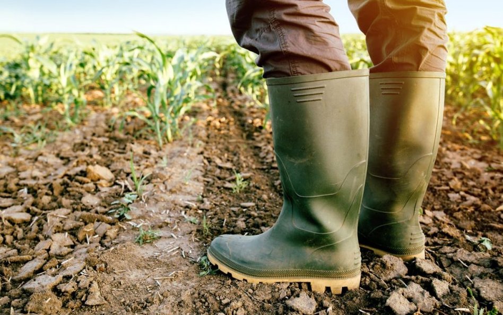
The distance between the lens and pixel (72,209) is 144.5 cm.
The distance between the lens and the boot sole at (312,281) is 106.9 cm.
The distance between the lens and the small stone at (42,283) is 109.5 cm.
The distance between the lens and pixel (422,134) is 110.3 cm.
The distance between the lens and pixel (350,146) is 98.1 cm.
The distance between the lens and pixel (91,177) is 162.8 cm.
